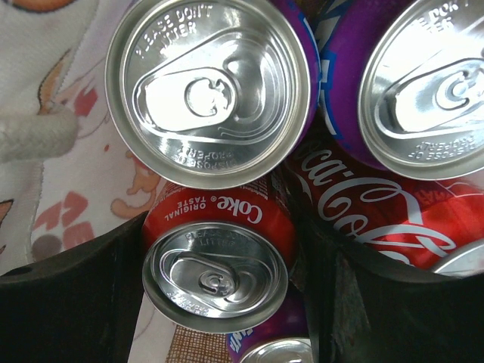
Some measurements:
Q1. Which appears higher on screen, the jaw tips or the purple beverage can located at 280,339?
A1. The jaw tips

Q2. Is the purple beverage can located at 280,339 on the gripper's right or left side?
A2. Right

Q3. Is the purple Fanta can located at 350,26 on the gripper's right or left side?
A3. Right

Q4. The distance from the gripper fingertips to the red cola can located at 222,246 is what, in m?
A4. 0.05 m

